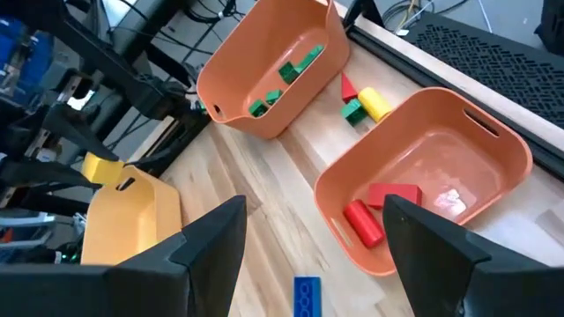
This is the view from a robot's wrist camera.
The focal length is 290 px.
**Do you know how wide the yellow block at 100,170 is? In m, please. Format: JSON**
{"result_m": 0.028}

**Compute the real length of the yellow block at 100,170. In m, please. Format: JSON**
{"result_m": 0.044}

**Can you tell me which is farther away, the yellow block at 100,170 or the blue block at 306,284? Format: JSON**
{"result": "blue block"}

